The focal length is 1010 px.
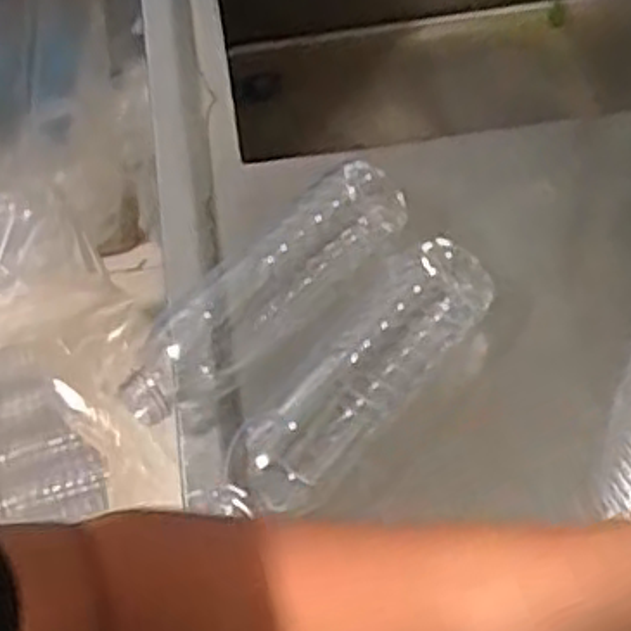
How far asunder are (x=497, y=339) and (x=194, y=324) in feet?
0.579

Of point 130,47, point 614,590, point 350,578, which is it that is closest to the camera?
point 614,590

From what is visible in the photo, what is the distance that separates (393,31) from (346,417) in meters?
0.832

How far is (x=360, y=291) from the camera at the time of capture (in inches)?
23.64

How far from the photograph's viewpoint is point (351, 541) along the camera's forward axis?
30.0 centimetres

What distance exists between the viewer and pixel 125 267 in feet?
5.703

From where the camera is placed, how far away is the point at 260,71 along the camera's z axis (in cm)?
125.2

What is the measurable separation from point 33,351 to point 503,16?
69.5 cm

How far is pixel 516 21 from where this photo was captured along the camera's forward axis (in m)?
1.257

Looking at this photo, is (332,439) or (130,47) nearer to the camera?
(332,439)

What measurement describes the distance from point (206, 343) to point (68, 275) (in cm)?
58.1

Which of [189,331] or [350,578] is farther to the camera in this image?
[189,331]

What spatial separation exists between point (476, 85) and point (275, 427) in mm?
878

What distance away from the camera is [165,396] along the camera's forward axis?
550mm

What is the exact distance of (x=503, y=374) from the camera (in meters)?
0.599

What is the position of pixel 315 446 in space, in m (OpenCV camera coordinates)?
(0.000, 0.073, 0.563)

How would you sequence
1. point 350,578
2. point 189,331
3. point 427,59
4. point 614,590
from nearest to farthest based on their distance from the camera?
1. point 614,590
2. point 350,578
3. point 189,331
4. point 427,59

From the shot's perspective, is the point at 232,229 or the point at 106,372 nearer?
the point at 232,229

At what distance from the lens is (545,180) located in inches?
29.36

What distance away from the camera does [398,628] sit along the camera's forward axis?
284mm

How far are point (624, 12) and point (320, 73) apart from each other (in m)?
0.373

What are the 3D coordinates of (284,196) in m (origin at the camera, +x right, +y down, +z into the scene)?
(-0.019, -0.073, 0.620)

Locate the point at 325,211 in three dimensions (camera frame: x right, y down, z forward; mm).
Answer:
(6, -62, 608)
